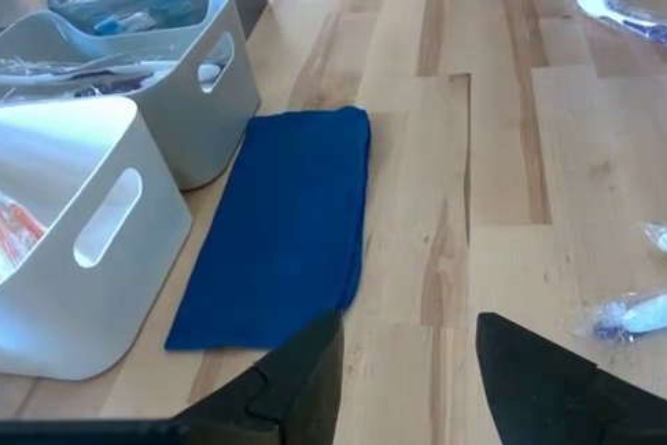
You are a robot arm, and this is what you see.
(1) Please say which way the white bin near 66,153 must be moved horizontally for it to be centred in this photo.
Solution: Right
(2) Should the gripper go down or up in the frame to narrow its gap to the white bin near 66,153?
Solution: Up
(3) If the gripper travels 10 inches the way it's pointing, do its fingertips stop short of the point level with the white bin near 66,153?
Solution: No
